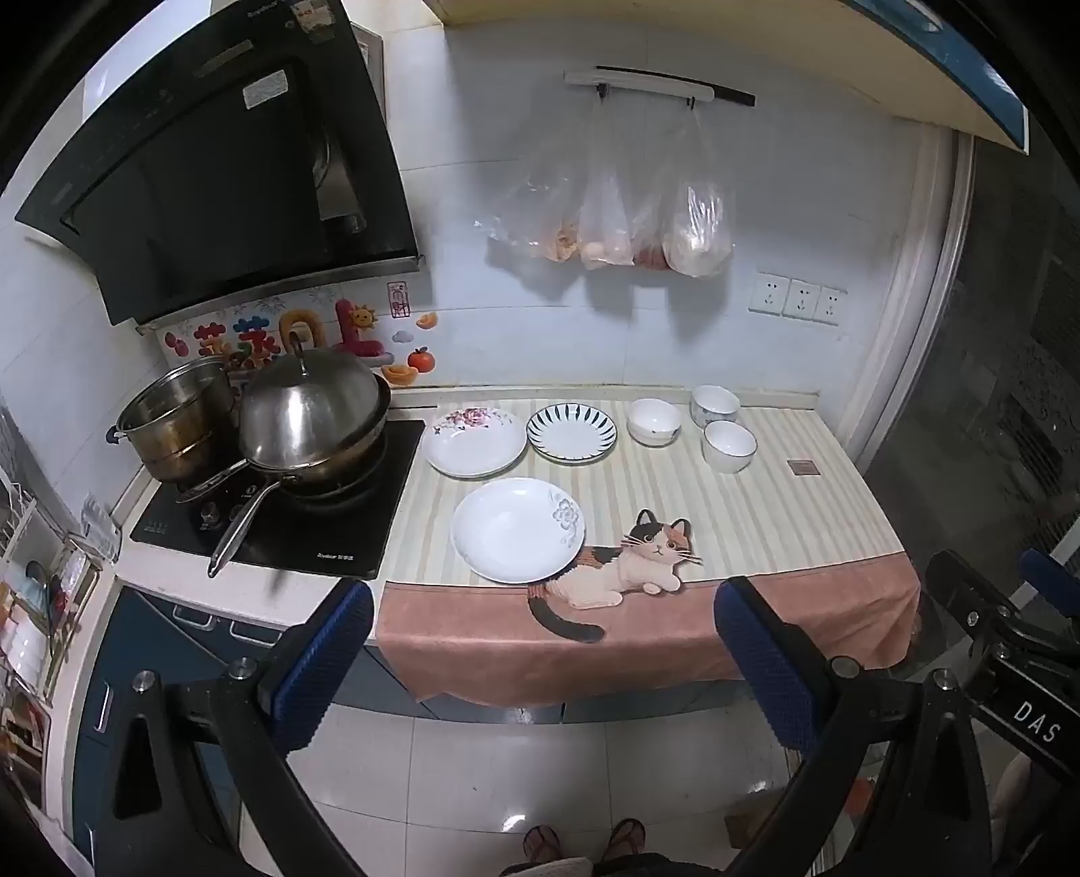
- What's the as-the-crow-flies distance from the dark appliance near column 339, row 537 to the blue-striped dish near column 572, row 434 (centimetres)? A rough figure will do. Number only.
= 49
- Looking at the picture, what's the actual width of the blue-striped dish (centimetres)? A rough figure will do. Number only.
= 18
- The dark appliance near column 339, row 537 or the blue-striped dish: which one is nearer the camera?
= dark appliance
